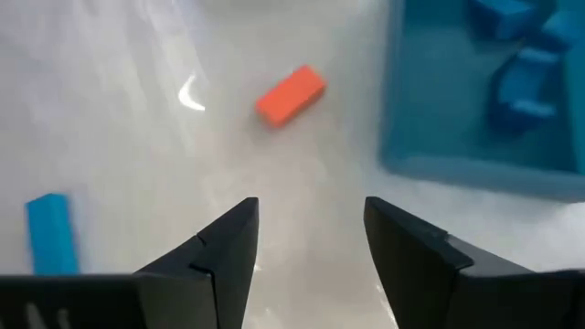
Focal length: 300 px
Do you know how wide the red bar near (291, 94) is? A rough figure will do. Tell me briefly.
The red bar near (291, 94) is roughly 3 cm across.

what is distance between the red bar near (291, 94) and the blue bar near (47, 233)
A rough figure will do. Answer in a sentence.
The distance separating the red bar near (291, 94) and the blue bar near (47, 233) is roughly 22 cm.

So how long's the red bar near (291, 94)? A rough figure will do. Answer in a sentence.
Measured end to end, the red bar near (291, 94) is approximately 6 cm.

